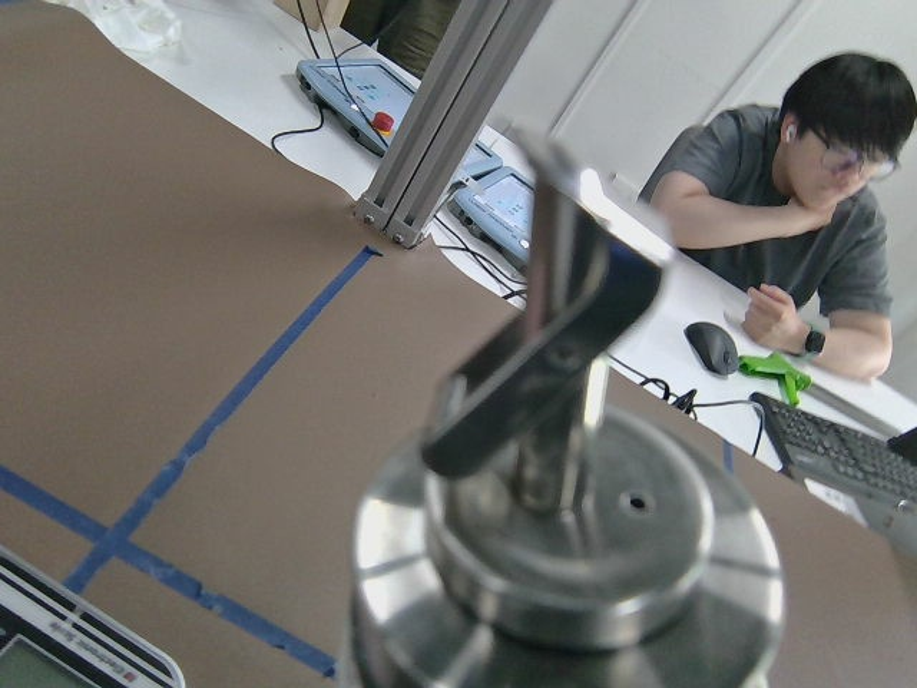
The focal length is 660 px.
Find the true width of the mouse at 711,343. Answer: 90 millimetres
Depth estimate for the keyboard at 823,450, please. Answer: 949 millimetres
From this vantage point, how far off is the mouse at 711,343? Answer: 1016 millimetres
